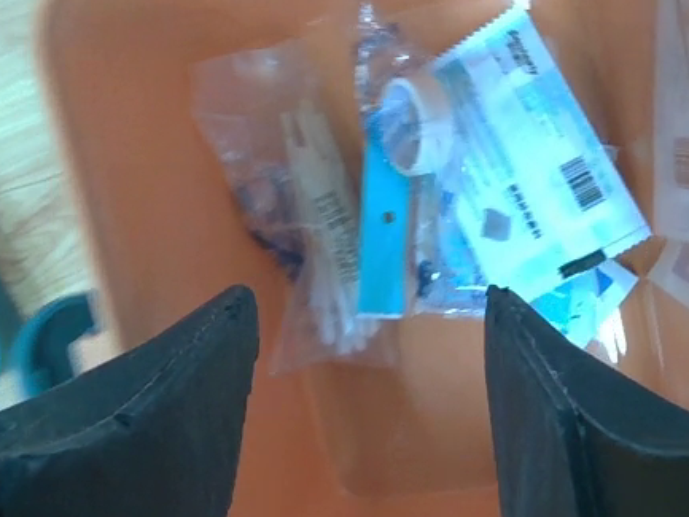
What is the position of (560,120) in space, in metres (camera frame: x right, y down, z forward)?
(0.078, -0.049, 0.237)

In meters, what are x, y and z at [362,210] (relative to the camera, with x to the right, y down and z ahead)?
(0.008, -0.019, 0.268)

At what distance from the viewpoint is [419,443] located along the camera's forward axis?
0.30m

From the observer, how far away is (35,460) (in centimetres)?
6.4

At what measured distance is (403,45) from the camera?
9.58 inches

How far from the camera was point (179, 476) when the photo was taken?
101mm

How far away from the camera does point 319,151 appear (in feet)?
0.88

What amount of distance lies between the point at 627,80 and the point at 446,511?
18.7 cm

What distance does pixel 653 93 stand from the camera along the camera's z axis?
0.634 feet

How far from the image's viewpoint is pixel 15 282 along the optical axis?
33.1 centimetres

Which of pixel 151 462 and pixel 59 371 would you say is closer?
pixel 151 462

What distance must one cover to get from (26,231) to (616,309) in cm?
26.4

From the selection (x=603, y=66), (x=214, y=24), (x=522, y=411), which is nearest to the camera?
(x=522, y=411)

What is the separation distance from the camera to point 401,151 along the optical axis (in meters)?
0.25

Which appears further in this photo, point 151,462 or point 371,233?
point 371,233

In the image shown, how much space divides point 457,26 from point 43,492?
23.9 centimetres

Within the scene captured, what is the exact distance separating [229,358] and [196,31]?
0.432 ft

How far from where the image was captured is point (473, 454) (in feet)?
0.96

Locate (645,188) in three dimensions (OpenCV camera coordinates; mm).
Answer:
(107, -25, 235)

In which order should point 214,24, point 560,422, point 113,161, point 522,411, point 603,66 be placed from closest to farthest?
point 560,422 < point 522,411 < point 113,161 < point 214,24 < point 603,66

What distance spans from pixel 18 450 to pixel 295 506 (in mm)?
220

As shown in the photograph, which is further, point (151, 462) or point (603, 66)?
point (603, 66)

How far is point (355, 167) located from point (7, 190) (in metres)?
0.17
